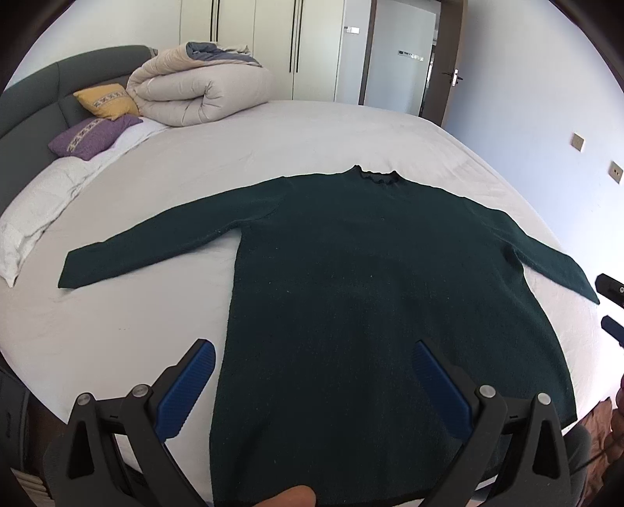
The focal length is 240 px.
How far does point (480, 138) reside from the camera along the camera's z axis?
1361mm

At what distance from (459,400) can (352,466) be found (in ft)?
0.44

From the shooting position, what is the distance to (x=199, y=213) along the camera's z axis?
0.36 m

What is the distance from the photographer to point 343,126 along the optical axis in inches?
31.41

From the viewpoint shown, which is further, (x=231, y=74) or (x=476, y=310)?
(x=231, y=74)

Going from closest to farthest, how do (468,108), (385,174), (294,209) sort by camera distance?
(294,209)
(385,174)
(468,108)

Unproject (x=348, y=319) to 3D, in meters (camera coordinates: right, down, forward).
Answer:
(0.037, 0.053, 0.244)

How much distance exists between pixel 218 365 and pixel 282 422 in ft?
0.29

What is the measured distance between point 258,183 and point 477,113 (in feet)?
6.63

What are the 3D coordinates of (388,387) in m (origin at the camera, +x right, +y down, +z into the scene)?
(0.069, 0.109, 0.192)

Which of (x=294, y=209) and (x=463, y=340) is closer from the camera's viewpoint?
(x=463, y=340)

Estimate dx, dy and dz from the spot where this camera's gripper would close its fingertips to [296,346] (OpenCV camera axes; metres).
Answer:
(-0.016, 0.040, 0.093)

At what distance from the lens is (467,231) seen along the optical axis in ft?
1.19

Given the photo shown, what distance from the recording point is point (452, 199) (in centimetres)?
43.7

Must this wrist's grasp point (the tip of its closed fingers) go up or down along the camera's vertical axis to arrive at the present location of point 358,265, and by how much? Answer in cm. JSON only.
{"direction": "up", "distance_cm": 3.9}

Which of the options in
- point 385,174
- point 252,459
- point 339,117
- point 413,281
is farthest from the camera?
point 339,117

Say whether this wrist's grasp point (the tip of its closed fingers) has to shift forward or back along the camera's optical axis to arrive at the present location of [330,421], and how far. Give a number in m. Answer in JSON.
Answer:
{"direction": "forward", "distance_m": 0.038}

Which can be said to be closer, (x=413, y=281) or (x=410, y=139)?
(x=413, y=281)

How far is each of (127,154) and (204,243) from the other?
76.6 cm

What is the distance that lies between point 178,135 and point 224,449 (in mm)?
1022

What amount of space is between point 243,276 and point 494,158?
1931mm

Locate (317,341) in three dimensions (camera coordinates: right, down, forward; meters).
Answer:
(0.005, 0.071, 0.226)

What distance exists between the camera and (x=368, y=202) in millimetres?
395

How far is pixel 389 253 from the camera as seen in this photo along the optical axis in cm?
31.5

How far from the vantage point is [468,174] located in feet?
1.94

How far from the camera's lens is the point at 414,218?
0.37 m

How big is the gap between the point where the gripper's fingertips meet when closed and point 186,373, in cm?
7.2
